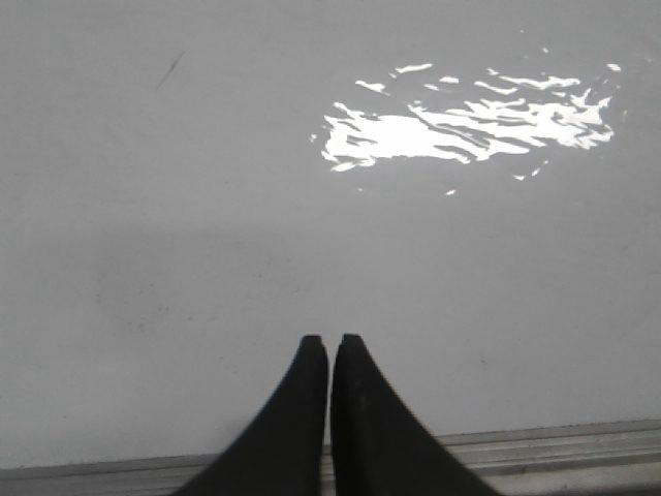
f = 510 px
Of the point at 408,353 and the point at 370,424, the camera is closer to the point at 370,424.
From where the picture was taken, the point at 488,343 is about 17 cm away.
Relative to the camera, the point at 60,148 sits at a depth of 19 cm.
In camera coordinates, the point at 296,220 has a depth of 18 cm.
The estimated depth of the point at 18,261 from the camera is 18 cm.
